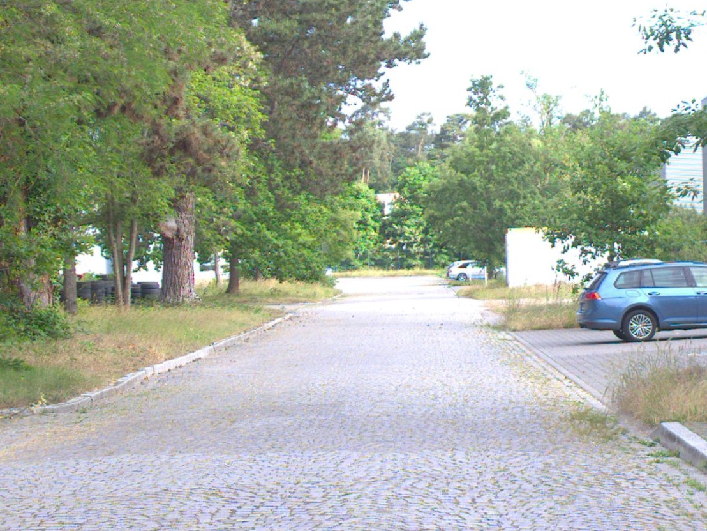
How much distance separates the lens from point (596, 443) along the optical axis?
1850 cm

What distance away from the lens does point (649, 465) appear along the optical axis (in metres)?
16.7

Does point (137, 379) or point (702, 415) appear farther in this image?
point (137, 379)

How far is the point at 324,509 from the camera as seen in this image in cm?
1353

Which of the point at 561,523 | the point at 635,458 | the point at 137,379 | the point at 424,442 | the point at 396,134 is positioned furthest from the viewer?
the point at 396,134

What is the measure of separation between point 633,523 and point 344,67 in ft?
147

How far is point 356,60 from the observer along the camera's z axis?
56.4 meters

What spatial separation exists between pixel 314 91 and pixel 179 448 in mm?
37424

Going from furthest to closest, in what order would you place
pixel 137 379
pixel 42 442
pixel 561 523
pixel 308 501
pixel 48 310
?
pixel 48 310 > pixel 137 379 > pixel 42 442 > pixel 308 501 > pixel 561 523

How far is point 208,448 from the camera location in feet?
60.4

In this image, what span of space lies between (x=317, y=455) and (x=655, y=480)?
316 centimetres

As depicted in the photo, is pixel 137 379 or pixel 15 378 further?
pixel 137 379

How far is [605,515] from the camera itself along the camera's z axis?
13.3 m

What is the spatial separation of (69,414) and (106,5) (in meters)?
4.77

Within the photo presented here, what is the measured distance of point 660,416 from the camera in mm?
20726

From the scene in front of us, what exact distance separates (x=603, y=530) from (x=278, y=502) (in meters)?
2.25

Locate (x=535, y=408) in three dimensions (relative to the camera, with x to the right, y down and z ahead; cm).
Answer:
(195, 152, 2343)

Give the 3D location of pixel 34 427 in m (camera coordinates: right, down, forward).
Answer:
(-3.32, 1.67, 22.81)

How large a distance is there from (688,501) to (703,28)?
7.77 meters

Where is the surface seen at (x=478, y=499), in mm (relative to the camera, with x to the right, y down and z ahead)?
(812, 1511, 14199)

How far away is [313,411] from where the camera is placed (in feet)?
73.9

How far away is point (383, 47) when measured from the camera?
58.3 meters

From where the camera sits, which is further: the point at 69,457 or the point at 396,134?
the point at 396,134
